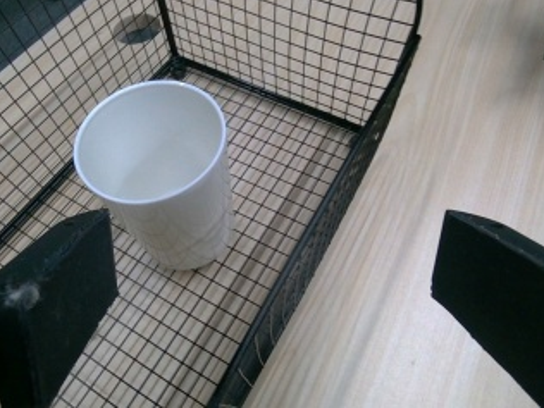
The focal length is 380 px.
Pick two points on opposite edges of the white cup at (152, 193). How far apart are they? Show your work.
Real span: about 9.7 cm
Endpoints: (152, 81), (152, 255)
Span in the image = 255 - 81 = 174 px
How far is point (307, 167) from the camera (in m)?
0.293
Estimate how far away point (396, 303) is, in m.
0.240
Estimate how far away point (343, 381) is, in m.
0.220
